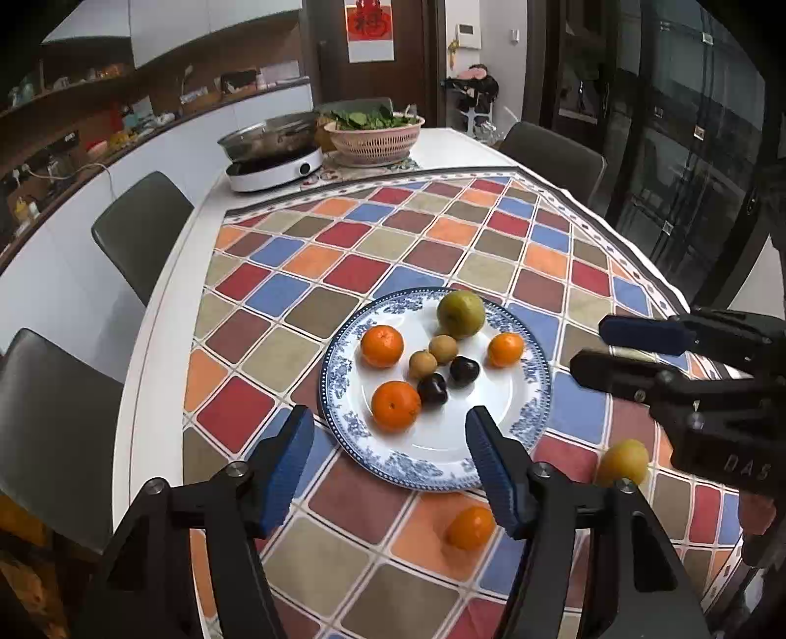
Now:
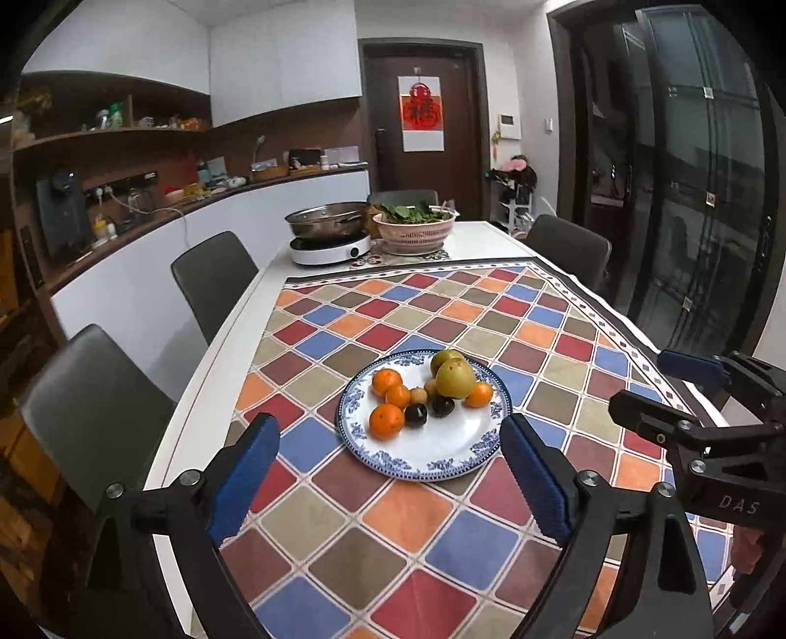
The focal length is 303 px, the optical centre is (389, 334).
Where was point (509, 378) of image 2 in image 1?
[532, 321]
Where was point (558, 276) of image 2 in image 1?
[548, 189]
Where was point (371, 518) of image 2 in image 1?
[402, 549]
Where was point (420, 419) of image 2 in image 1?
[439, 396]
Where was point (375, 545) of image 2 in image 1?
[414, 581]
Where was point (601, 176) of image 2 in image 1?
[567, 91]
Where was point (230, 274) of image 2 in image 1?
[164, 225]
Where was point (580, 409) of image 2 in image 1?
hidden
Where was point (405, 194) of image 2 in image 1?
[356, 103]
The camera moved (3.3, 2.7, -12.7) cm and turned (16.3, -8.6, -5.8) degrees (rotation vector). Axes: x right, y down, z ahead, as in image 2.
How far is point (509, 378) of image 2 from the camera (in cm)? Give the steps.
In image 1: (532, 321)
Lens distortion: too large to triangulate
Depth by eye ≈ 41.2 cm
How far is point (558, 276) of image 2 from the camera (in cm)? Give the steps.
In image 1: (548, 189)
Lens distortion: too large to triangulate
Depth by eye ≈ 70.7 cm
